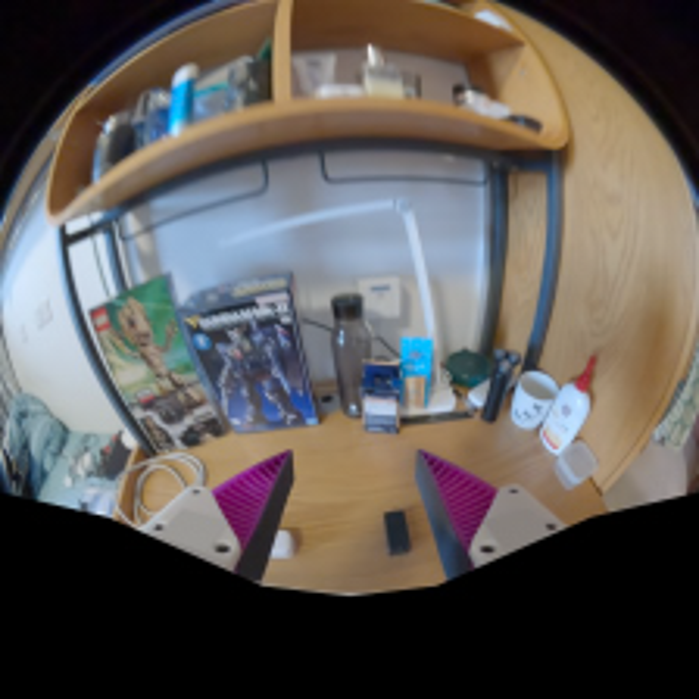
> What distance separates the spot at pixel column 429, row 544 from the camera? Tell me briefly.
31.5 cm, roughly.
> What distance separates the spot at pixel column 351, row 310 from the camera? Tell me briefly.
45.0 cm, roughly.
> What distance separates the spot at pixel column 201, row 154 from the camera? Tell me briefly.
24.7 cm, roughly.
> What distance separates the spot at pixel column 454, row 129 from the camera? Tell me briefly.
26.0 cm, roughly.
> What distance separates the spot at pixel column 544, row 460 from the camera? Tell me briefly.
39.1 cm, roughly.
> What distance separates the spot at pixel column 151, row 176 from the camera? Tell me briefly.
23.8 cm, roughly.
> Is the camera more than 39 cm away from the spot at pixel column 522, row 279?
yep
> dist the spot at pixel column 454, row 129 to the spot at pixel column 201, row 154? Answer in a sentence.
My estimate is 34.4 cm.
